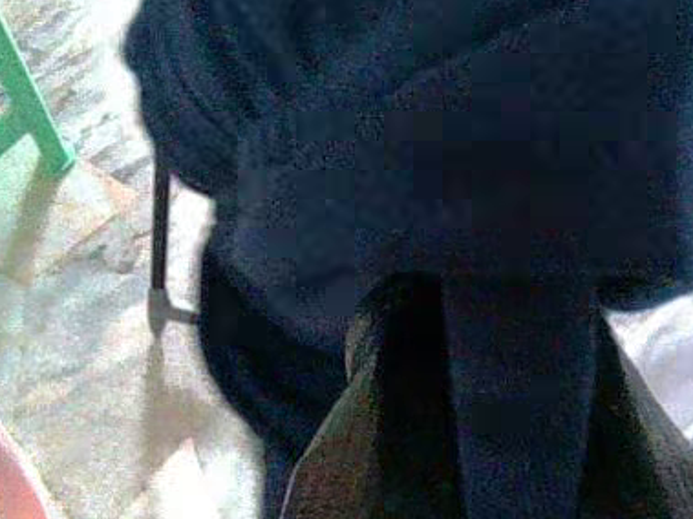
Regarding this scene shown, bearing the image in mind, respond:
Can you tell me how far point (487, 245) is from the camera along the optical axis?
6.1 centimetres

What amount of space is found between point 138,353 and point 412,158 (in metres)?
0.919

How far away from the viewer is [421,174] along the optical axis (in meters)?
0.064

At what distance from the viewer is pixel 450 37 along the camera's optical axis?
0.065 meters

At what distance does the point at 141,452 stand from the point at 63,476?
0.083m

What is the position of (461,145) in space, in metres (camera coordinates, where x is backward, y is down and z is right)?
(-0.062, -0.010, 0.010)

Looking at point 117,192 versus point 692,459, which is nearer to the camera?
point 692,459

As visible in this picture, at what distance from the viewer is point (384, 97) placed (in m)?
0.068

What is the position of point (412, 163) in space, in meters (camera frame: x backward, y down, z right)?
(-0.065, -0.008, 0.006)

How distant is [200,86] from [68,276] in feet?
3.127

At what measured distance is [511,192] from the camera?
60mm

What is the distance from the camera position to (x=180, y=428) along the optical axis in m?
0.886

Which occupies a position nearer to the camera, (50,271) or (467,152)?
(467,152)

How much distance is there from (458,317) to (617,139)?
0.063 feet

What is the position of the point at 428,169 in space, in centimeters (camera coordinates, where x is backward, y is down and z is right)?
(-6.4, -0.8, 0.7)

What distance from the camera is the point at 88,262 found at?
3.327 ft

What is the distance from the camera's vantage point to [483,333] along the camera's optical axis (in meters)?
0.060

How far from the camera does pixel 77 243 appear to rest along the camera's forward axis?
1029 millimetres

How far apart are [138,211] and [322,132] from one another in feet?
3.400

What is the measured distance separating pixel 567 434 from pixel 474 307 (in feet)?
0.041

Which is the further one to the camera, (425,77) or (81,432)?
(81,432)
